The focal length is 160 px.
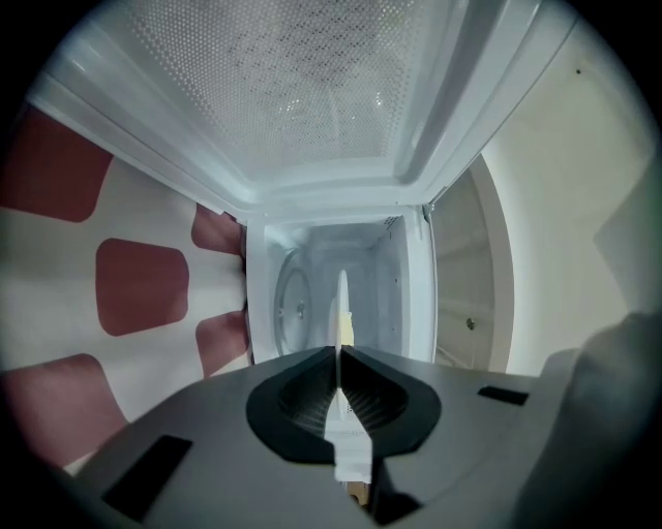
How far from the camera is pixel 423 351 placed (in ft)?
0.532

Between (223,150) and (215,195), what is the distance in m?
0.049

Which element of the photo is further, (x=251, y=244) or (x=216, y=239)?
(x=251, y=244)

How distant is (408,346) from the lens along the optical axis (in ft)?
0.562

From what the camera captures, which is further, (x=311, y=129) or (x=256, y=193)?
(x=256, y=193)

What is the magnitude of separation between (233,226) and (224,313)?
0.115m

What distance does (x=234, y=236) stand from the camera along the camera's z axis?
7.53 inches

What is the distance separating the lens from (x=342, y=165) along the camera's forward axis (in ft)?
0.379

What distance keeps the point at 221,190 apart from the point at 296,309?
0.222 meters

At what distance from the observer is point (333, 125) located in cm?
8.0

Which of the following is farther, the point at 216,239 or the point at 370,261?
the point at 370,261

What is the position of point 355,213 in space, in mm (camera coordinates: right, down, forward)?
(26, -64, 177)

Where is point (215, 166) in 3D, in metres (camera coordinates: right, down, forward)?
(-0.091, -0.079, 0.092)

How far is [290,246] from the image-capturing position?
276 mm

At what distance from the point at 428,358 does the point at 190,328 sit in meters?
0.269

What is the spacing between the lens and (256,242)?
0.189 m

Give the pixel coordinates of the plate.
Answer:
(340, 305)

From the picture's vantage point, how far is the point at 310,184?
13.7 cm
